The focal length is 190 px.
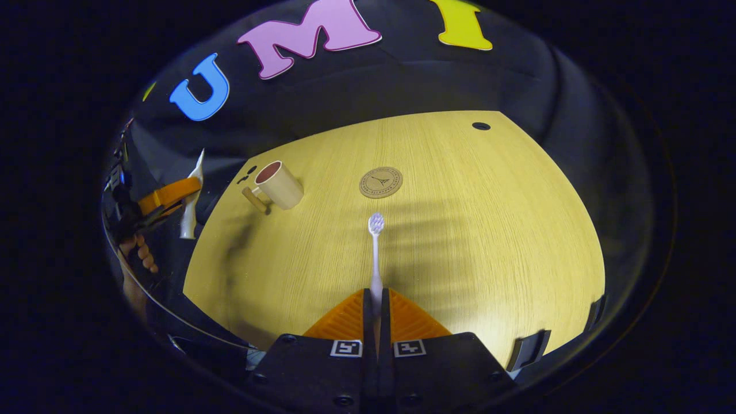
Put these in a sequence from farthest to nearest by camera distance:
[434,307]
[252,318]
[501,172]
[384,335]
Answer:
1. [501,172]
2. [252,318]
3. [434,307]
4. [384,335]

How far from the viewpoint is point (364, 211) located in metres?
0.346

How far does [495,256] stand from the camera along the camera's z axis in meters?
0.220

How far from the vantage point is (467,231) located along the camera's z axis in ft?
0.860

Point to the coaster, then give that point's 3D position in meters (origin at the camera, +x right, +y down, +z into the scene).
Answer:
(380, 182), at (0.024, -0.070, 0.380)

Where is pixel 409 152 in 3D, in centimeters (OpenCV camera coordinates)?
(9.7, -16.5, 42.0)

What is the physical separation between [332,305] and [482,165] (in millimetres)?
415

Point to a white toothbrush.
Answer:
(375, 248)

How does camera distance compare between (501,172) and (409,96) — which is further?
(409,96)

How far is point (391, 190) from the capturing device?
359mm

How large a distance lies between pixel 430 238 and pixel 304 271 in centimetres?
22.1

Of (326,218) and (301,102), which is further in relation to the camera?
(301,102)

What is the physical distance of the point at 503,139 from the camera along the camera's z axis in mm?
361

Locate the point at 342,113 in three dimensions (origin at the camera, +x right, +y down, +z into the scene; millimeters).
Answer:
(-88, -369, 527)

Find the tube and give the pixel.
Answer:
(189, 201)

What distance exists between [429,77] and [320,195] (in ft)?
1.615

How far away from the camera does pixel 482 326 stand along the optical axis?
0.164 meters

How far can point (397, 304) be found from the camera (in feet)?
0.347

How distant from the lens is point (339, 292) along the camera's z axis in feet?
0.844

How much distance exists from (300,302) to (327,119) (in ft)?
1.976

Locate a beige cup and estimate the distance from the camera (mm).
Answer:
(279, 183), 346 mm
